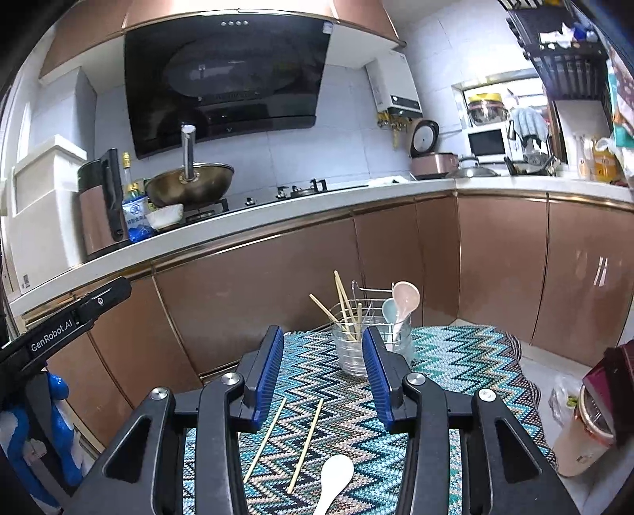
Q: Report the point-to-point distance between the spot at (287, 244) and the spot at (254, 92). Report lengths in centimetres. Reply in plain English.
A: Straight line: 73 centimeters.
Q: If I'm looking through this camera, how far away is the spot at (287, 244) in centimetres? Reply in plain English.
A: The camera is 62 centimeters from the spot at (287, 244).
Q: What distance is there between the spot at (251, 177) and the spot at (369, 459) in centimetres? Reply in plain English.
A: Approximately 115 centimeters.
Q: Could you estimate how far the spot at (369, 459) is from the camera in centimetres? Reply in plain English.
A: The spot at (369, 459) sits about 26 centimeters away.
Q: For the log: distance between the spot at (165, 236) and the spot at (248, 133) in centimetres? Reply in plain English.
A: Roughly 79 centimeters in a straight line.
Q: Taking 70 centimeters as the threshold, is the spot at (248, 133) beyond it from the camera?
A: Yes
Q: Along the viewing direction, how far away is the spot at (254, 92) in centimetres? Reply in plain English.
A: I'd say 80 centimeters.
Q: I need to know if the spot at (298, 181) is closer than 50 centimeters to the camera.
A: No
